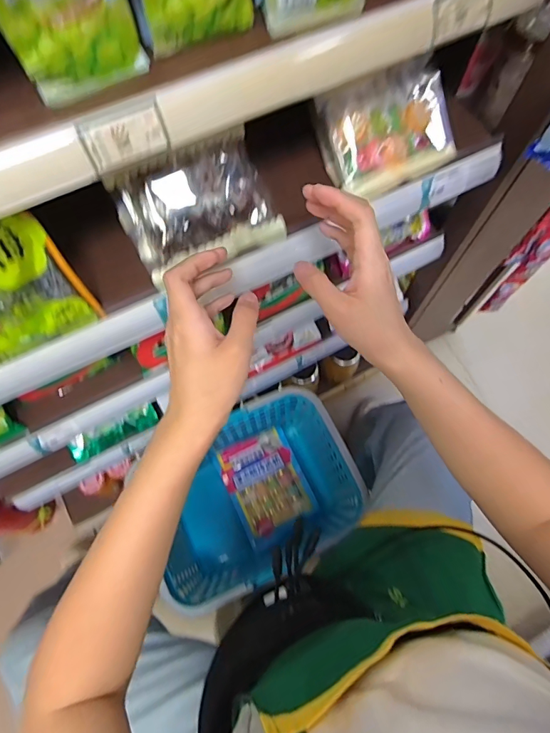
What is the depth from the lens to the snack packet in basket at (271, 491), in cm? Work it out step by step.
Opposite edges: (241, 440), (284, 524)
Real size parallel to the image plane ≈ 20.6 cm
Size in pixels = sqrt((284 - 241)^2 + (524 - 440)^2) = 94 px
Focal length ≈ 420 px
Distance = focal length * real size / size in pixels = 420 * 20.6 / 94 = 92.0 cm
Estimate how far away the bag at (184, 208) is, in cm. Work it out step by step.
Opposite edges: (124, 232), (258, 174)
Real size parallel to the image plane ≈ 15.0 cm
Size in pixels = sqrt((258 - 124)^2 + (232 - 174)^2) = 146 px
Distance = focal length * real size / size in pixels = 420 * 15.0 / 146 = 43.2 cm
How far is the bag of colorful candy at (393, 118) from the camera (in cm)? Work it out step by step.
Opposite edges: (321, 154), (446, 103)
Real size parallel to the image plane ≈ 15.9 cm
Size in pixels = sqrt((446 - 321)^2 + (154 - 103)^2) = 135 px
Distance = focal length * real size / size in pixels = 420 * 15.9 / 135 = 49.5 cm
